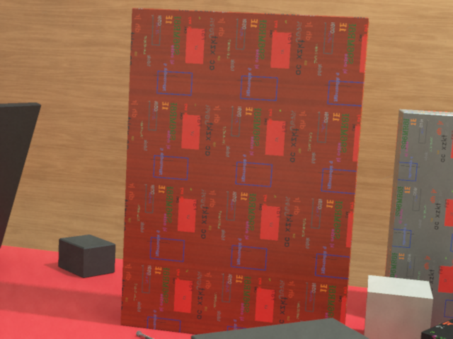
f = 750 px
From the camera, how far is the box at (240,168) in inches?
Around 25.3 inches.
Please tell me whether the cube at (397,308) or the block at (86,256) is farther from the camera.
The block.
From where the camera is, is point (321,174) the more distant one compared to point (393,147)? Return a boolean.
False
How far apart, point to point, are the box at (240,168) and the block at (86,256) in inches?
Around 10.3 inches.
How much more remote from the camera is point (23,200) than point (133,293) in inches?
Around 20.3 inches.
What's the camera depth reading for point (183,256) in inches?
Around 26.1 inches.
What distance is point (325,243) from the camera at in inches?
Around 25.0 inches.
Range to point (313,171) in inches?
Around 24.8 inches.
